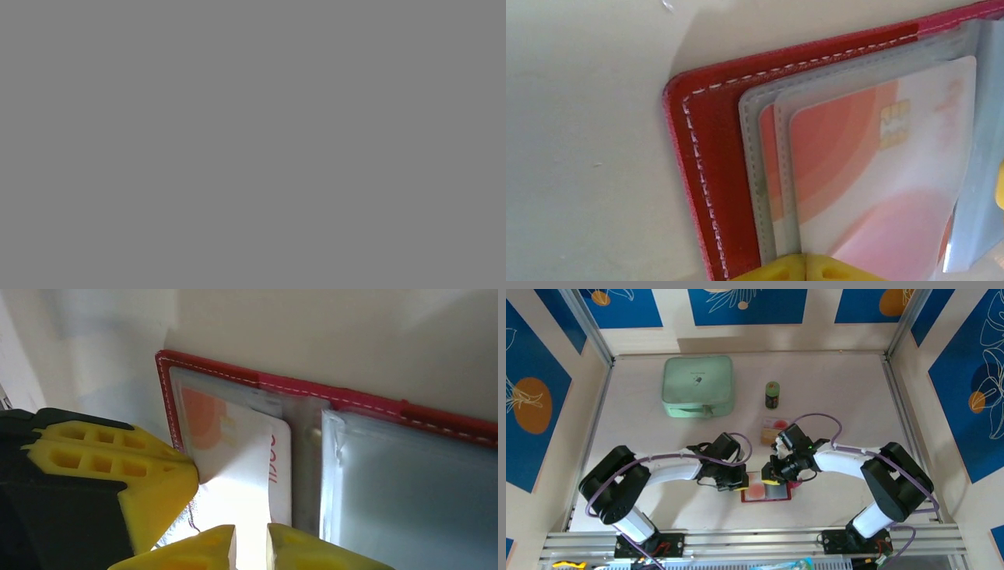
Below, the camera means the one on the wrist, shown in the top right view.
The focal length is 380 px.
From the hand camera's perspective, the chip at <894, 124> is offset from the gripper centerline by 3.4 centimetres up.
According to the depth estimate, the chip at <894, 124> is 9.1 centimetres from the camera.
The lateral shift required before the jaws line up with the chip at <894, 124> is 2.1 centimetres right.
